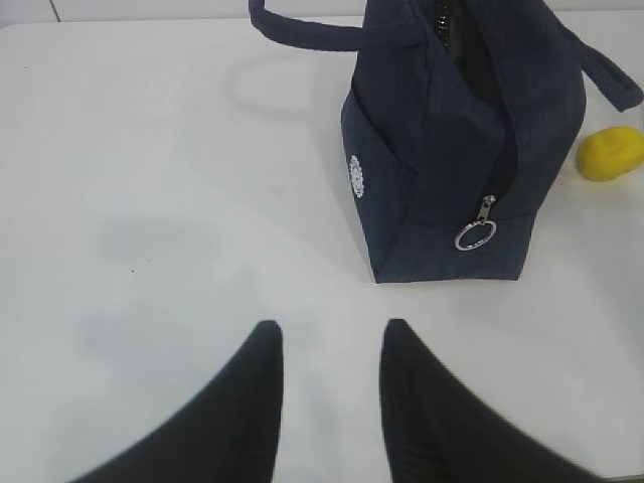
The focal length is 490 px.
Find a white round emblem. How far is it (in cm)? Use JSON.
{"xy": [355, 176], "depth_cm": 41.1}
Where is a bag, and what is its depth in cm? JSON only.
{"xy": [453, 152], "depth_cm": 31.3}
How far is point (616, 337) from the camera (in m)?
0.399
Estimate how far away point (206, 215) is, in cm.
45.6
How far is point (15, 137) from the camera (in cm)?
50.6
